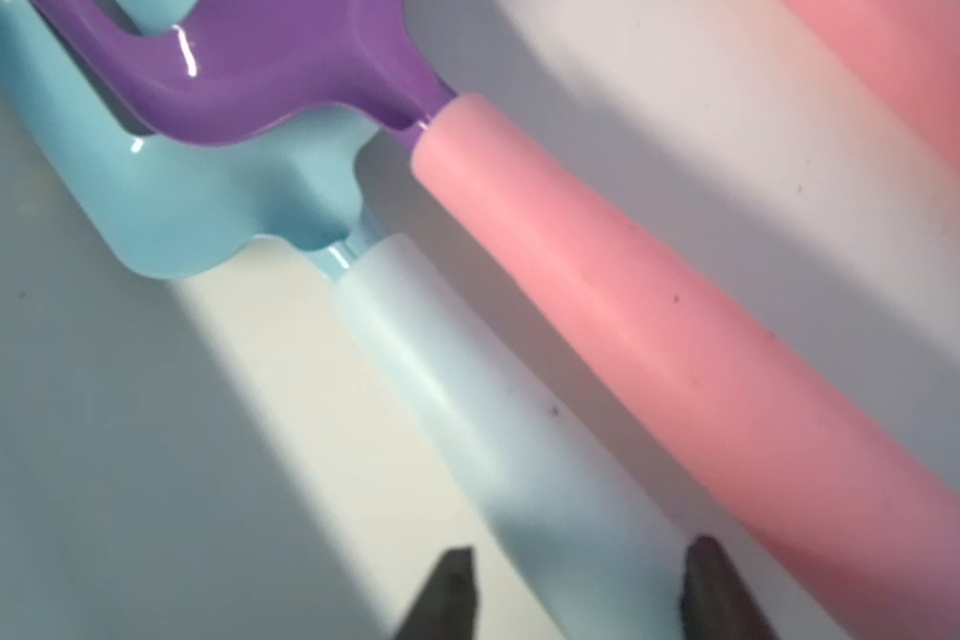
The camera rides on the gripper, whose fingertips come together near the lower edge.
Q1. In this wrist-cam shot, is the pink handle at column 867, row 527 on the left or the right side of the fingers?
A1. right

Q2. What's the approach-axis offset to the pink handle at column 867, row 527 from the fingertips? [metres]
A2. 0.005

